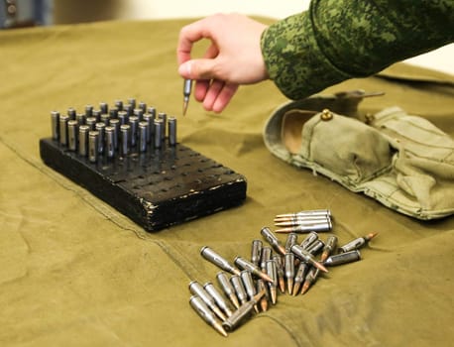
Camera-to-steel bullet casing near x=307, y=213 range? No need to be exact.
112 cm
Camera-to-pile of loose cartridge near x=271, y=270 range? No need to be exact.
100 cm
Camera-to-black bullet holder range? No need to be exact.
112 cm
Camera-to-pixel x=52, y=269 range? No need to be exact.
99 cm
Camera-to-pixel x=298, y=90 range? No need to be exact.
115 cm
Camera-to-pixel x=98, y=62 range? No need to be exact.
158 cm
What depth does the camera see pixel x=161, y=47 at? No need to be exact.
167 cm
